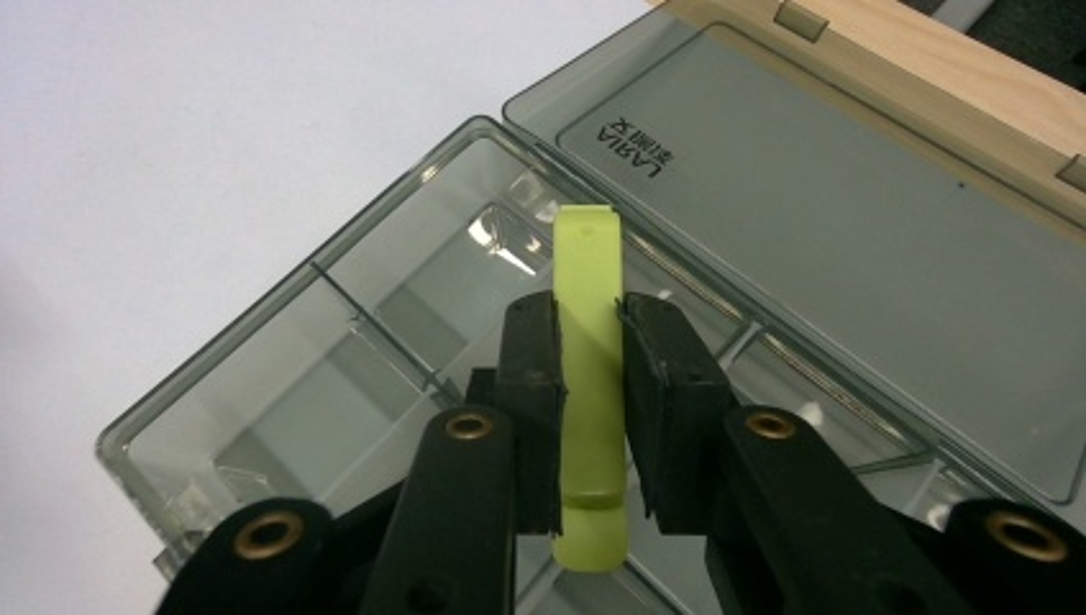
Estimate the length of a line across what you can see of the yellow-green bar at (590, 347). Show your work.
True size ≈ 6.9 cm
Edges: (590, 206), (590, 570)
Size in pixels = 570 - 206 = 364 px
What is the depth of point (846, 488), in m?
0.06
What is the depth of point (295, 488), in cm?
16.3
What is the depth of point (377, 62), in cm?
22.5
